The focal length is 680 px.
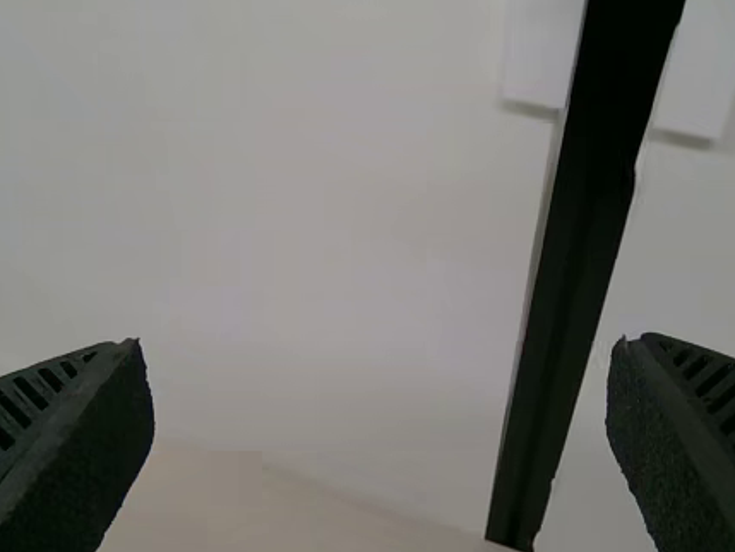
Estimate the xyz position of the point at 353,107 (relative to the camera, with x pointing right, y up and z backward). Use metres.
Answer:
(-0.007, 0.090, -0.367)

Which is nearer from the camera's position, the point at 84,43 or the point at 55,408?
the point at 55,408

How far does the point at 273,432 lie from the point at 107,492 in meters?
0.470

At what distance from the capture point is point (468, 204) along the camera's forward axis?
14.51 inches

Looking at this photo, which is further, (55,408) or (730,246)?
(730,246)

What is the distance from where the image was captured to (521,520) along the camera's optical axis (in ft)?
1.607

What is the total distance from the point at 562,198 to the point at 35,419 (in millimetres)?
292

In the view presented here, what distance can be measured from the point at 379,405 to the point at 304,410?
7.1 cm

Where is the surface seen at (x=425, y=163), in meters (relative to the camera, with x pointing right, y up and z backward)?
(0.032, 0.060, -0.367)

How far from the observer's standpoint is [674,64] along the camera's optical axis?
11.06 inches

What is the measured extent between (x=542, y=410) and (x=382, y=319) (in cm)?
11.9

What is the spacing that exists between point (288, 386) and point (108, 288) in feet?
0.532

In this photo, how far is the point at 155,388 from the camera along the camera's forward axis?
23.44 inches

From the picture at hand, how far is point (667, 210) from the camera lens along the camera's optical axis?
0.321 metres

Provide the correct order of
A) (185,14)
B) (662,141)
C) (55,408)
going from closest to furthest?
(55,408) < (662,141) < (185,14)

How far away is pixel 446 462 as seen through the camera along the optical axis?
491 mm

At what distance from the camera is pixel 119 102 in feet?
1.428

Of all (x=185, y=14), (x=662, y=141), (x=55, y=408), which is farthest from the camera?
(x=185, y=14)

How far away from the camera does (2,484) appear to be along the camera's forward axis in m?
0.080

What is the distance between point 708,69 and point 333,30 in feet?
0.590

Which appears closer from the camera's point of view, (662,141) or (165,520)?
(662,141)

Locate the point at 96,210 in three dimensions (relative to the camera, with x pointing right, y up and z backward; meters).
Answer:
(-0.191, 0.046, -0.497)

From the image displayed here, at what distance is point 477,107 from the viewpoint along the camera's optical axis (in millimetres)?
337
